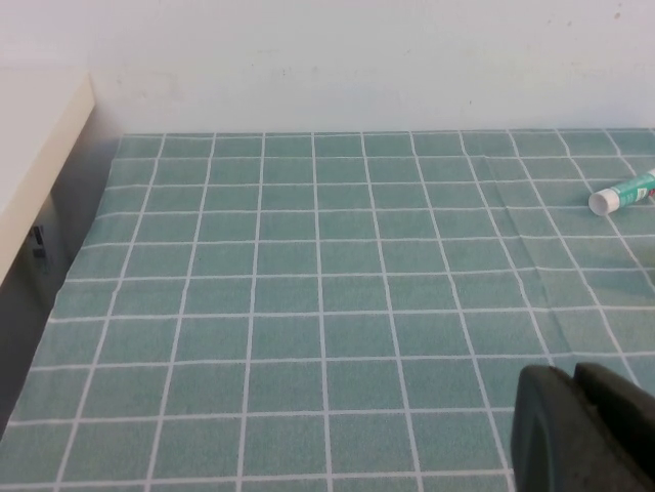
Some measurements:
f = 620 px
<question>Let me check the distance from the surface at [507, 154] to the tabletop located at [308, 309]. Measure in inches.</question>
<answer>About 10.9in.</answer>
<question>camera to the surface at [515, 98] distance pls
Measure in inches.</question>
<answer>About 24.1in.</answer>
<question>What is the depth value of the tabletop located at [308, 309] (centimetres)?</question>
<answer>About 43.3cm.</answer>
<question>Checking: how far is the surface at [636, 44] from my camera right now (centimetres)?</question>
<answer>About 58.3cm.</answer>
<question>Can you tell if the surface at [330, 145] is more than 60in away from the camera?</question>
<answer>No.</answer>
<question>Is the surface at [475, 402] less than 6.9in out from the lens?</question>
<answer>No.</answer>
